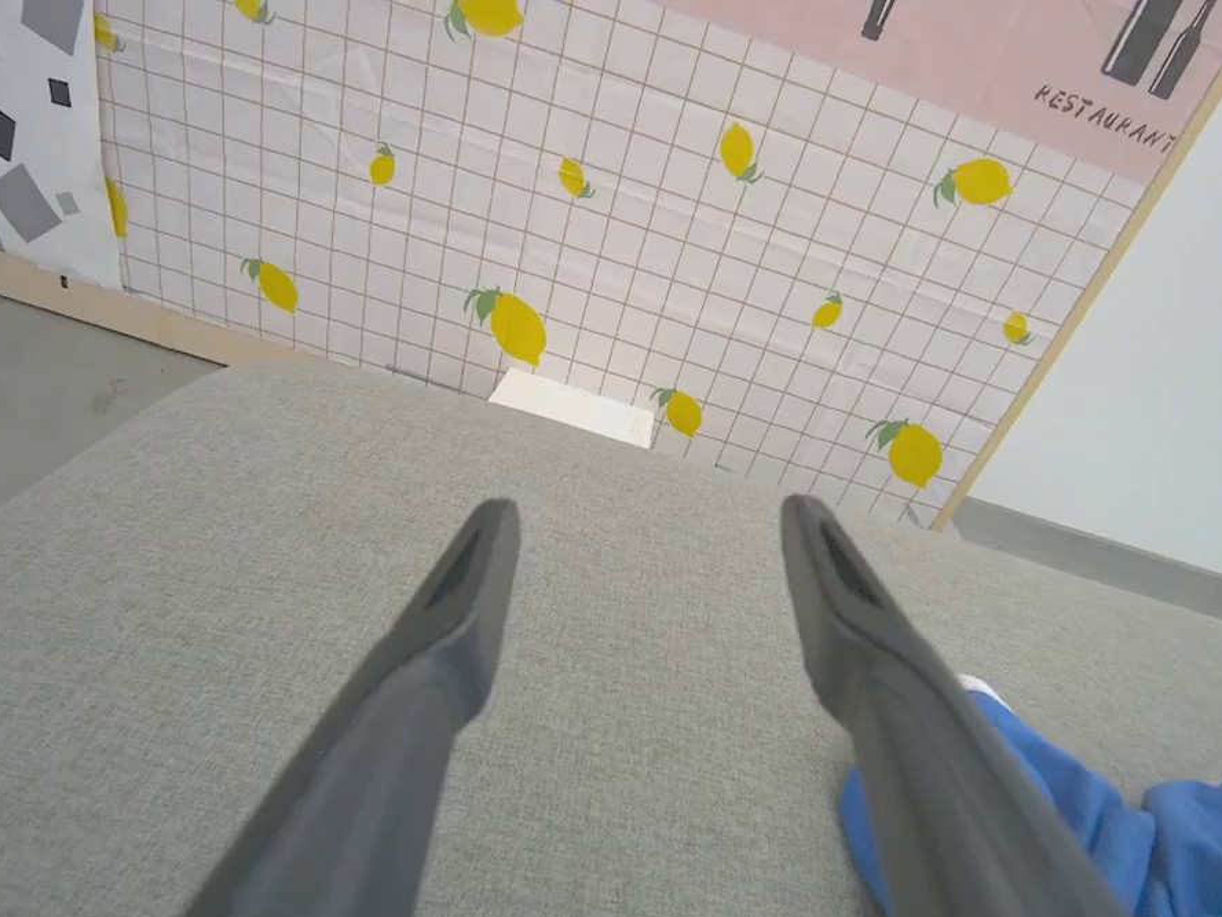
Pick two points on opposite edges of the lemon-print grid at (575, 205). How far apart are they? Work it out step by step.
True size ≈ 121.8 cm
Edges: (105, 71), (1048, 340)
Size in pixels = √((1048 − 105)² + (340 − 71)²) = 981 px
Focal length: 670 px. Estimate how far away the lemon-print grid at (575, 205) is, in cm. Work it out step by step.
Depth = focal length × true size / size in pixels = 670 × 121.8 / 981 = 83.2 cm
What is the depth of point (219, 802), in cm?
19.9
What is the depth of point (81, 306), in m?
0.971
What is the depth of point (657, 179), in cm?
79.5
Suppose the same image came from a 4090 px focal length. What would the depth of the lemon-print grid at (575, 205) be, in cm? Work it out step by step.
Depth = focal length × true size / size in pixels = 4090 × 121.8 / 981 = 507.8 cm
